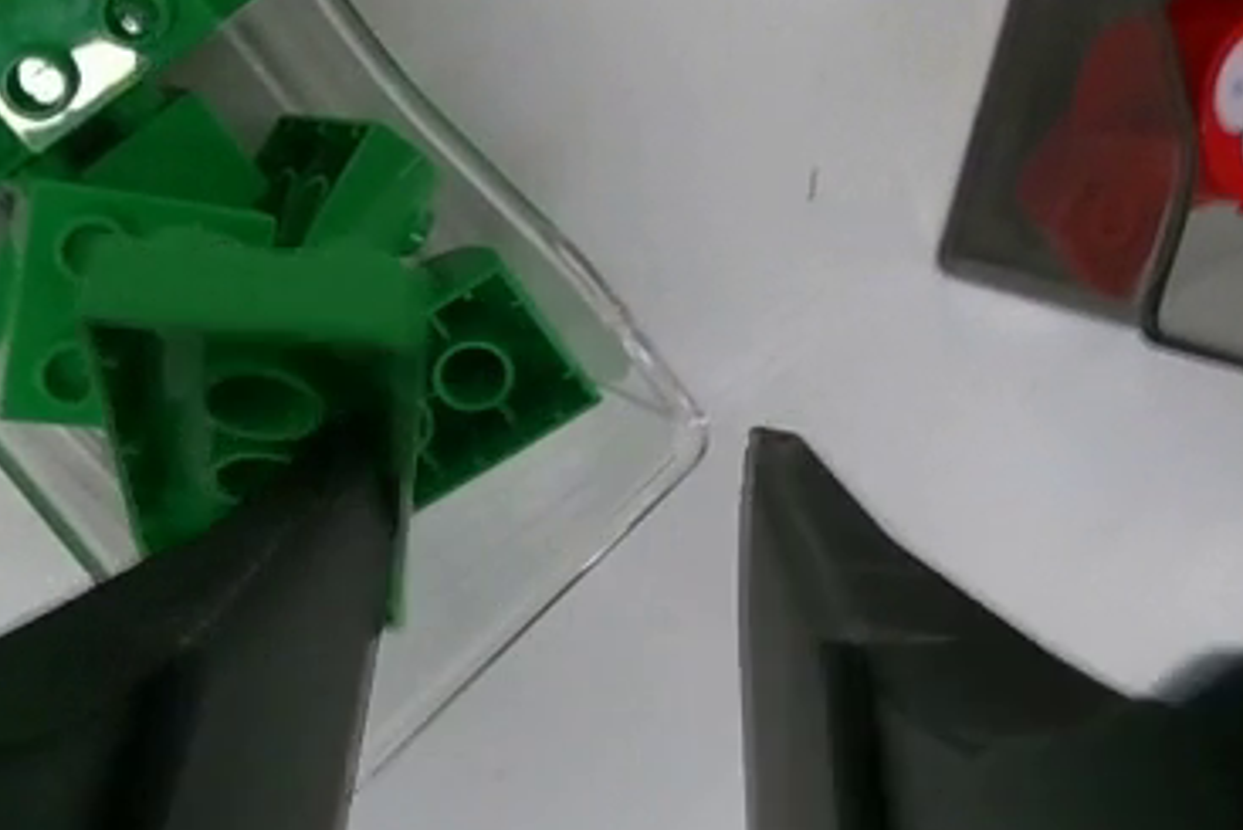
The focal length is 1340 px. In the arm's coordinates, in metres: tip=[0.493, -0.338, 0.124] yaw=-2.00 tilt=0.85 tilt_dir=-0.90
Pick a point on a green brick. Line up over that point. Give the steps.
Green brick: at (221, 337)
Spot straight below the gripper: (291, 328)
Offset right in the image ≈ -0.035 m
Offset up in the image ≈ 0.018 m
Image right, in the arm's axes = (cos(yaw), sin(yaw)) = (cos(-2.00), sin(-2.00)) = (-0.416, -0.909)
Image up, in the arm's axes = (-sin(yaw), cos(yaw)) = (0.909, -0.416)
Move = offset right × image right + offset up × image up = -0.035 × (-0.416, -0.909) + 0.018 × (0.909, -0.416) = (0.031, 0.024) m
Goal = tip + move = (0.493, -0.338) + (0.031, 0.024) = (0.524, -0.314) m
Distance to move = √(0.031² + 0.024²) = 0.039 m
Lined up before the move (within 0.02 m)? 0.039 ≥ 0.02, so no
